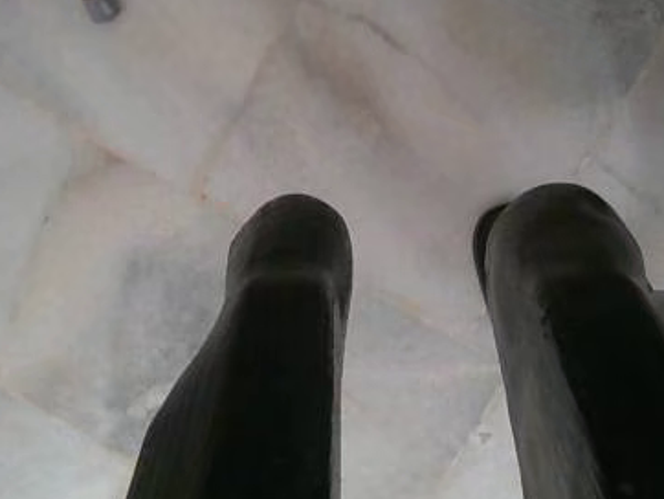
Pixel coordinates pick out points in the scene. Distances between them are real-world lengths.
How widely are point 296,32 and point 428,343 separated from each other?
282mm

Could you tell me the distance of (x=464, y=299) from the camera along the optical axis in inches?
24.19

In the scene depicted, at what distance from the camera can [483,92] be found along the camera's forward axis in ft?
1.933

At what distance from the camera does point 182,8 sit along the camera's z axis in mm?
619

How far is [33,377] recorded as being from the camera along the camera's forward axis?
684 mm

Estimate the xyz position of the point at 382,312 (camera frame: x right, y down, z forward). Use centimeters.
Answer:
(4.3, 5.2, 62.6)

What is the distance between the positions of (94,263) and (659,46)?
0.507 meters

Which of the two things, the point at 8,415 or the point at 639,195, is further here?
the point at 8,415

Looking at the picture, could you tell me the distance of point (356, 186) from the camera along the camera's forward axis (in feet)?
2.020

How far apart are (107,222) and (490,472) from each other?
1.285 ft

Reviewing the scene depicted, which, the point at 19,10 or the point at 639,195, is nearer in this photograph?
the point at 639,195

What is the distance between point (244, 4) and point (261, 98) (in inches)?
3.12

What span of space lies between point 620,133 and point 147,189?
1.306 ft

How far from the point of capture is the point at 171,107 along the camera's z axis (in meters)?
0.631

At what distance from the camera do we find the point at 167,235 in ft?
2.125

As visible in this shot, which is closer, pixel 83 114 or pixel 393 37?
pixel 393 37

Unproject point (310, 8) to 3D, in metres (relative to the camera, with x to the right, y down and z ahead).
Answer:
(-0.017, -0.200, 0.602)

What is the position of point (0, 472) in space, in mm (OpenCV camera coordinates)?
(-302, 203, 702)

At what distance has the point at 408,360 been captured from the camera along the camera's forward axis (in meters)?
0.628

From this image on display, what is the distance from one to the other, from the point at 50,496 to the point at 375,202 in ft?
1.312

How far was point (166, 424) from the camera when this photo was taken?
3.58 inches
